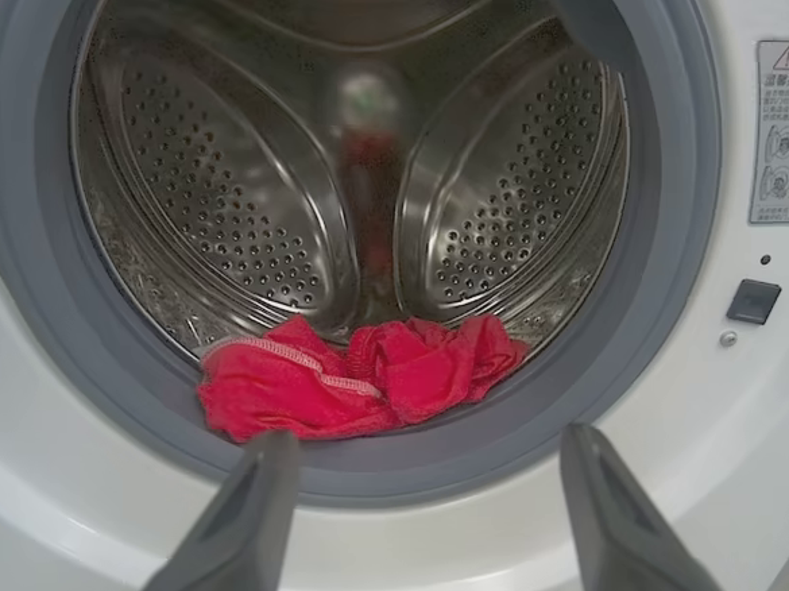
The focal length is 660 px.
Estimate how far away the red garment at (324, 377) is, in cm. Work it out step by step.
Real size ≈ 18.4 cm
Endpoints: (203, 381), (511, 371)
Apparent size = √((511 - 203)² + (381 - 371)²) = 308 px
Depth = focal length × real size / apparent size = 660 × 18.4 / 308 = 39.4 cm
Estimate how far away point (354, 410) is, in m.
0.407
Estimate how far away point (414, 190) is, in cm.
63.0
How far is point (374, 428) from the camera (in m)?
0.410
